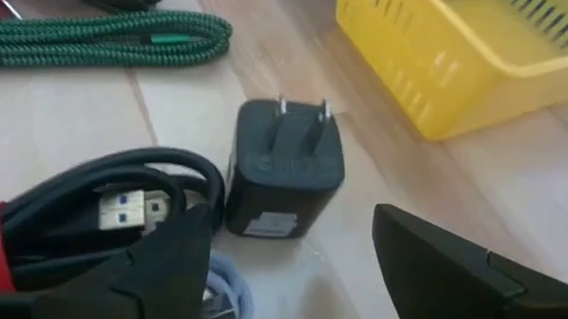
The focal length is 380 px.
Of the two, the black plug @ (284, 167) and the spot at pixel (328, 274), which one is farther back? Reply in plain English.
Answer: The spot at pixel (328, 274) is the farther one.
So how far away from us is the spot at pixel (397, 268) in this picture? Measure in mm. Reply in plain English.
Answer: That's 94 millimetres.
Which one is closer up, the spot at pixel (85, 260) or the spot at pixel (136, 73)? Reply in plain English.
Answer: I'd say the spot at pixel (85, 260).
Estimate the distance between the camera and the spot at pixel (563, 256). Measure in mm. Reply in plain English.
Answer: It's about 169 millimetres away.
How far does the camera sit from the spot at pixel (471, 216)? Measure in mm. Reply in plain English.
Answer: Approximately 170 millimetres.
Give me the depth of the spot at pixel (5, 160). Measure in mm. Reply in plain English.
Answer: Its depth is about 134 millimetres.
